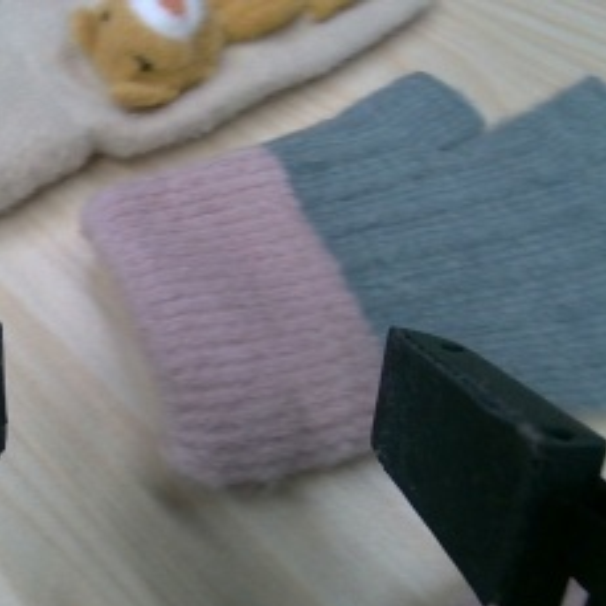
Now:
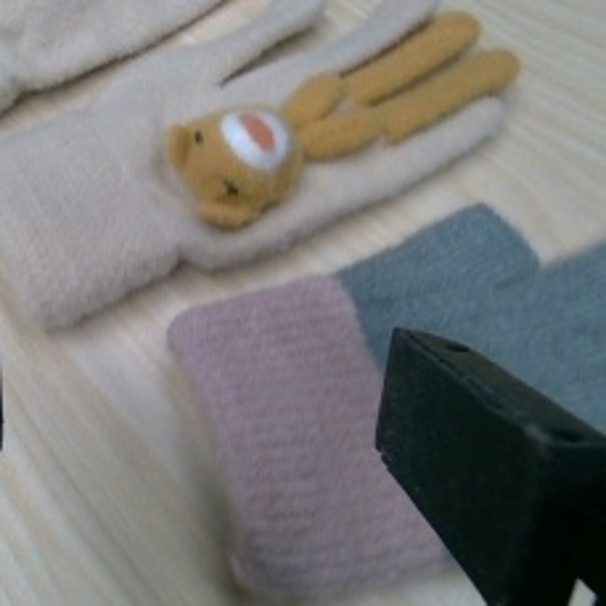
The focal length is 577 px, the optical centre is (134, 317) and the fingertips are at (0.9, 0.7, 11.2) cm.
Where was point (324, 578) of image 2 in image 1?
[265, 455]
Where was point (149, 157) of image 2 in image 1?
[57, 50]
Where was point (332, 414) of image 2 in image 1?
[265, 278]
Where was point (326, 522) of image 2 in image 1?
[265, 391]
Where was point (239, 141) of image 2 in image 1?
[147, 8]
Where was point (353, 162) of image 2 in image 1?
[278, 41]
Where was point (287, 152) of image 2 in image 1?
[202, 17]
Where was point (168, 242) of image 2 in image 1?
[78, 125]
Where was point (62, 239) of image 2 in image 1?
out of view
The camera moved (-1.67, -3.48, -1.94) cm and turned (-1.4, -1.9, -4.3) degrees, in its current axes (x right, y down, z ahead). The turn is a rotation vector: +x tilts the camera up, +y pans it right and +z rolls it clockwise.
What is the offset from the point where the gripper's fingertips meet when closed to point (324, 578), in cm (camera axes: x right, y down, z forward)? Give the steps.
Match in image 1: (265, 455)
Lens distortion: small
Without the rotation = (265, 455) rotated by (1.4, 1.9, 4.3) degrees = (274, 451)
Parallax in y = 451 - 578 = -127 px
Pixels from centre = 451 - 317 = 134 px
Depth = (focal length · move down - pixels from centre · move ahead) / parallax = (577 · (-3.48) - 134 · (-1.94)) / (-127) = (-2007.96 - (-259.96)) / (-127) = -1748 / (-127) = 13.8 cm
Right of the camera = (x - centre x) · depth / focal length = (324 - 134) · 13.8 / 577 = 4.5 cm
Down from the camera = (y - centre y) · depth / focal length = (578 - 317) · 13.8 / 577 = 6.2 cm
Offset = (right, down, depth) - fingertips = (4.5, 6.2, 13.8) - (0.9, 0.7, 11.2) = (3.6, 5.5, 2.6) cm
Between the fingers? no
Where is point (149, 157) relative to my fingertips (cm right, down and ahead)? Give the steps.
Match in image 1: (57, 50)
Lens distortion: small
Without the rotation = (57, 50) rotated by (1.4, 1.9, 4.3) degrees = (96, 29)
Parallax in y = 29 - 157 = -128 px
Pixels from centre = 29 - 317 = -288 px
Depth = (focal length · move down - pixels from centre · move ahead) / parallax = (577 · (-3.48) - (-288) · (-1.94)) / (-128) = (-2007.96 - 558.72) / (-128) = -2566.68 / (-128) = 20.1 cm
Right of the camera = (x - centre x) · depth / focal length = (149 - 134) · 20.1 / 577 = 0.5 cm
Down from the camera = (y - centre y) · depth / focal length = (157 - 317) · 20.1 / 577 = -5.6 cm
Offset = (right, down, depth) - fingertips = (0.5, -5.6, 20.1) - (0.9, 0.7, 11.2) = (-0.4, -6.3, 8.9) cm
Between the fingers? no
